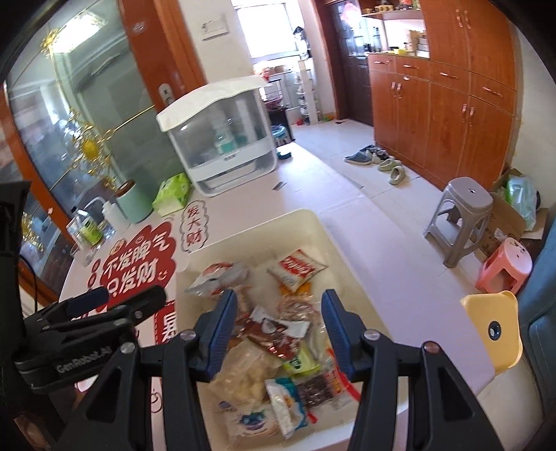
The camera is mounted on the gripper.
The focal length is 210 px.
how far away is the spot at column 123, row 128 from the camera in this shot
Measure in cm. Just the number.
51.2

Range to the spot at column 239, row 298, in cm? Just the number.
27.5

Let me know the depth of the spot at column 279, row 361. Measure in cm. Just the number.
22.7

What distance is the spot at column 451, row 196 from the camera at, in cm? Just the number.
83.6

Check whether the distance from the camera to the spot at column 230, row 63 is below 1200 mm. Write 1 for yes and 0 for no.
1

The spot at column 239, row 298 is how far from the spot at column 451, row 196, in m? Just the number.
1.158

